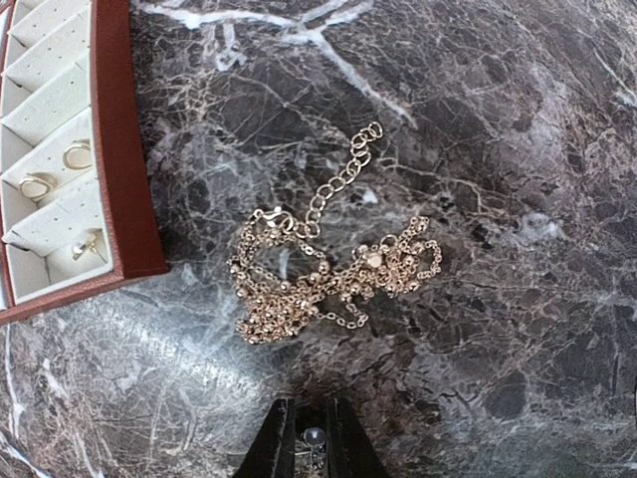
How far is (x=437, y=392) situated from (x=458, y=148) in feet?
0.243

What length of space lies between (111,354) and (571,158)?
6.85 inches

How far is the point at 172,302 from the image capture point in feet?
0.336

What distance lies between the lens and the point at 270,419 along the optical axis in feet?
0.259

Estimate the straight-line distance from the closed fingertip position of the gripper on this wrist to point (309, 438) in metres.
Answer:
0.010

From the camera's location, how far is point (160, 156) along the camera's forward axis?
104 millimetres

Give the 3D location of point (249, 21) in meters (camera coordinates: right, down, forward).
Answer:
(-0.021, -0.076, 0.102)

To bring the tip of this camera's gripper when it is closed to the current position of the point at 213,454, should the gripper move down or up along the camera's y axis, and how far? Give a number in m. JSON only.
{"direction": "down", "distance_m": 0.023}

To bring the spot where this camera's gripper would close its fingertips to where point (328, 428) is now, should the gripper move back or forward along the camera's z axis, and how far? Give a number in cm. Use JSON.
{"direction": "back", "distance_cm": 1.7}

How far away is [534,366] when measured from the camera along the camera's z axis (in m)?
0.088

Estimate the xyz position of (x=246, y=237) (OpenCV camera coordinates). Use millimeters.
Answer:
(-18, -1, 99)

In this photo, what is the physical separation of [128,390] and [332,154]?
10.8 centimetres

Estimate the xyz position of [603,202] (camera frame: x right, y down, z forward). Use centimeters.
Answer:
(10.1, -1.3, 8.6)

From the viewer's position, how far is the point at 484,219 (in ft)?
0.301

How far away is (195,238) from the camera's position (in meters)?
0.102

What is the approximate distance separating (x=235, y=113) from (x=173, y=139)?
0.023 metres

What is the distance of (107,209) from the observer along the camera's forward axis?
0.264ft

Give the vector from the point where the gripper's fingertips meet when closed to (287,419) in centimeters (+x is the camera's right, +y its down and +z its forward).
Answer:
(-0.6, -0.6, -1.4)

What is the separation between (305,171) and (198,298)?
51mm

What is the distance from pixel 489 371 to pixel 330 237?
0.213 feet

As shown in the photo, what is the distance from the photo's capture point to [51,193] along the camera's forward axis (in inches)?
4.13

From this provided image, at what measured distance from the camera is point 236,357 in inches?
3.92
